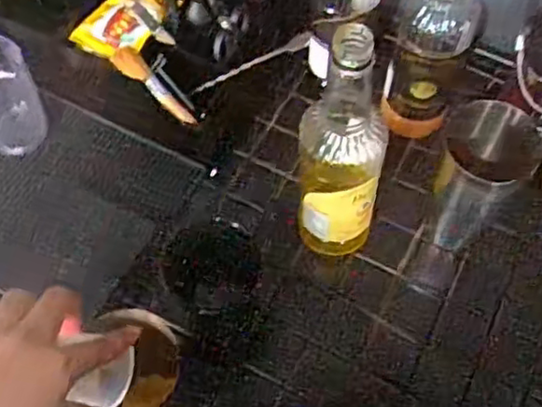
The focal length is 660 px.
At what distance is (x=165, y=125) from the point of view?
734 mm

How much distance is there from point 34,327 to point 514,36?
48.5cm

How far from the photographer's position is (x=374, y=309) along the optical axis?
0.669 metres

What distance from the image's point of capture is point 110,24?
0.692 meters

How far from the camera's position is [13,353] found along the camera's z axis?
37.6 centimetres

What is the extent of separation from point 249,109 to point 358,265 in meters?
0.204

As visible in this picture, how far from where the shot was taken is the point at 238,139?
2.356ft

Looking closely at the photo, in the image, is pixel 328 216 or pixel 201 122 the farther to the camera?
pixel 201 122

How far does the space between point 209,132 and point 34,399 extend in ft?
1.327

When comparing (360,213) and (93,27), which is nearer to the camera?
(360,213)

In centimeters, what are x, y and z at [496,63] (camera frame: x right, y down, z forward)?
(21.9, -13.6, 62.7)

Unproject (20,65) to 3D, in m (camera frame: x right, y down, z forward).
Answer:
(-0.259, -0.142, 0.690)

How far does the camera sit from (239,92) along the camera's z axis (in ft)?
2.329

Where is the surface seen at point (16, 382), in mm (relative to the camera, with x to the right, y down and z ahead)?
(-140, 98, 367)

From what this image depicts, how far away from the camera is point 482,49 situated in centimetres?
62.7

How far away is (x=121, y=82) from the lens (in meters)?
0.750

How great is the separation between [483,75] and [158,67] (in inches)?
13.16

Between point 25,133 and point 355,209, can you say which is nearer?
point 355,209

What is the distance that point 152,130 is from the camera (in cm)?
74.1

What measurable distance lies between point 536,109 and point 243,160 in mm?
306

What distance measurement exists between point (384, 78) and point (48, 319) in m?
0.454
